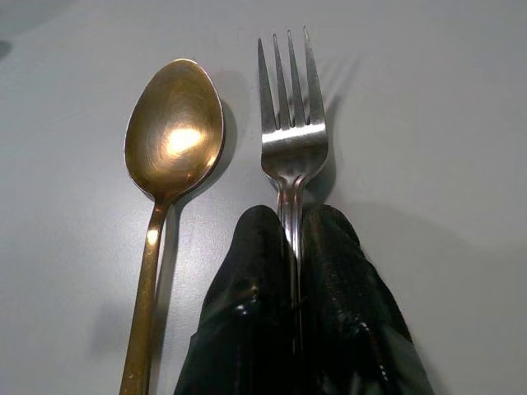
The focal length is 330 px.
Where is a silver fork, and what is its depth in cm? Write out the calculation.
Pixel: (293, 143)
Opposite edges: (262, 167), (322, 165)
Apparent size = √((322 − 262)² + (167 − 165)²) = 60 px
True size ≈ 1.9 cm
Distance = focal length × true size ÷ apparent size = 330 × 1.9 ÷ 60 = 10.4 cm
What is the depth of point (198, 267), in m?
0.108
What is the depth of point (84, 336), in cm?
10.8
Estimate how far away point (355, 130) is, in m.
0.122
